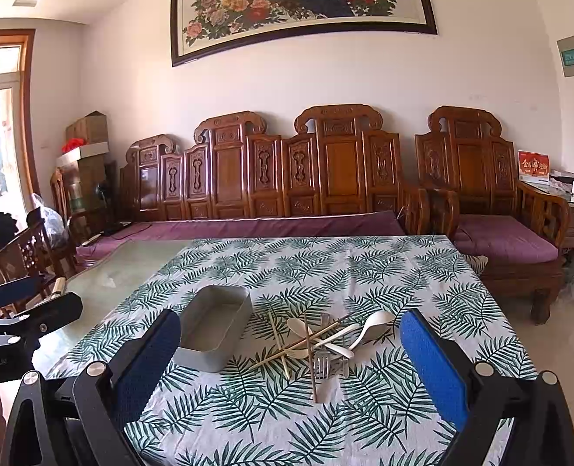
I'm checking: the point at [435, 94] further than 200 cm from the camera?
No
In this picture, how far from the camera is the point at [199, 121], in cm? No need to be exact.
169 cm
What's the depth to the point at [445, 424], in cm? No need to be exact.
25 cm
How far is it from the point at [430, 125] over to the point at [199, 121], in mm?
1502 mm
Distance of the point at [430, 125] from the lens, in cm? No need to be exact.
134 cm
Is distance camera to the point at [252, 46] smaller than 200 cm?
Yes
